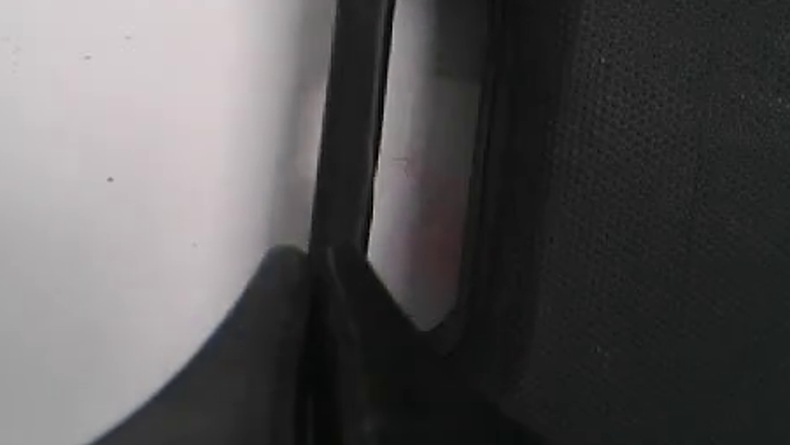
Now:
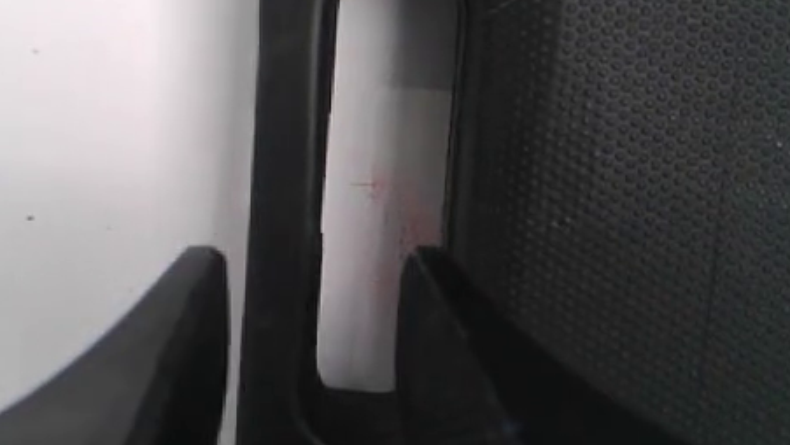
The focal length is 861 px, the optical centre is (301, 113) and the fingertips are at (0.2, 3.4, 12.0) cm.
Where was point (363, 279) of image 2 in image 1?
[399, 236]
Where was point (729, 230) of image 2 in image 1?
[707, 162]
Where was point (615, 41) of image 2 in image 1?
[622, 14]
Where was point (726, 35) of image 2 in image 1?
[704, 7]
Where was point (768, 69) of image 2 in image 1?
[735, 34]
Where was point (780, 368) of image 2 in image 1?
[749, 272]
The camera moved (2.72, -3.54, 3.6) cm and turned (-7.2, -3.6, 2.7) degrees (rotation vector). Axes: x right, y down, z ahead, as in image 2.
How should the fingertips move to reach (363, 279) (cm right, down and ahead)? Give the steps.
In image 1: (399, 236)
Lens distortion: small
Corrected for the turn = (399, 236) rotated by (7.2, 3.6, -2.7) degrees = (456, 122)
Parallax in y = 122 − 279 = -157 px
Pixels from centre = 122 − 113 = 9 px
Depth = (focal length × move down − pixels from centre × move ahead) / parallax = (861 × (-3.54) − 9 × 3.6) / (-157) = (-3047.94 − 32.4) / (-157) = -3080.34 / (-157) = 19.6 cm
Right of the camera = (x − centre x) × depth / focal length = (363 − 301) × 19.6 / 861 = 1.4 cm
Down from the camera = (y − centre y) × depth / focal length = (279 − 113) × 19.6 / 861 = 3.8 cm
Offset = (right, down, depth) − fingertips = (1.4, 3.8, 19.6) − (0.2, 3.4, 12.0) = (1.2, 0.4, 7.6) cm
Between the fingers? no
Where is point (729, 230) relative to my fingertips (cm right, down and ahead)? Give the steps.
In image 1: (707, 162)
Lens distortion: small
Corrected for the turn = (707, 162) rotated by (7.2, 3.6, -2.7) degrees = (776, 32)
Parallax in y = 32 − 230 = -198 px
Pixels from centre = 32 − 113 = -81 px
Depth = (focal length × move down − pixels from centre × move ahead) / parallax = (861 × (-3.54) − (-81) × 3.6) / (-198) = (-3047.94 − (-291.6)) / (-198) = -2756.34 / (-198) = 13.9 cm
Right of the camera = (x − centre x) × depth / focal length = (729 − 301) × 13.9 / 861 = 6.9 cm
Down from the camera = (y − centre y) × depth / focal length = (230 − 113) × 13.9 / 861 = 1.9 cm
Offset = (right, down, depth) − fingertips = (6.9, 1.9, 13.9) − (0.2, 3.4, 12.0) = (6.7, -1.5, 1.9) cm
Between the fingers? no
